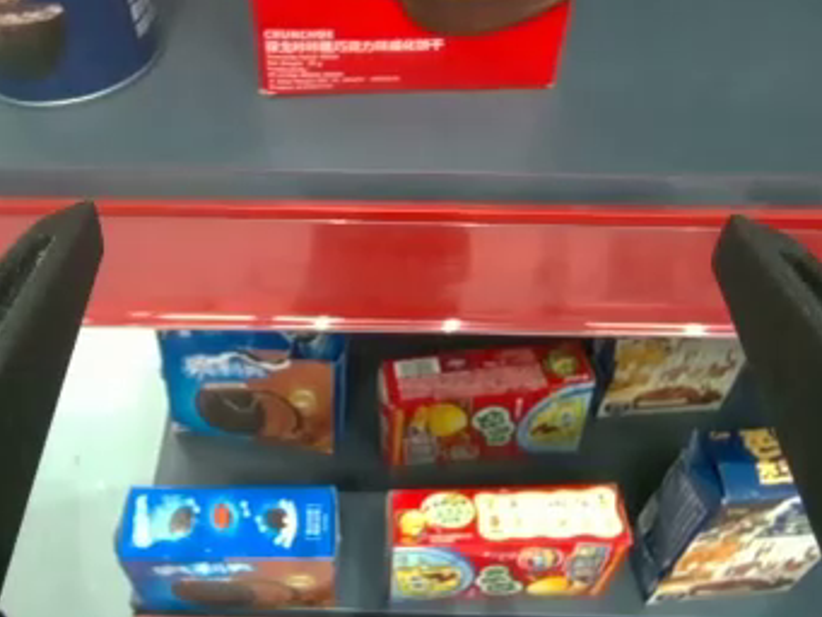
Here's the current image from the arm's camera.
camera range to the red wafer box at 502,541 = 49.2 cm
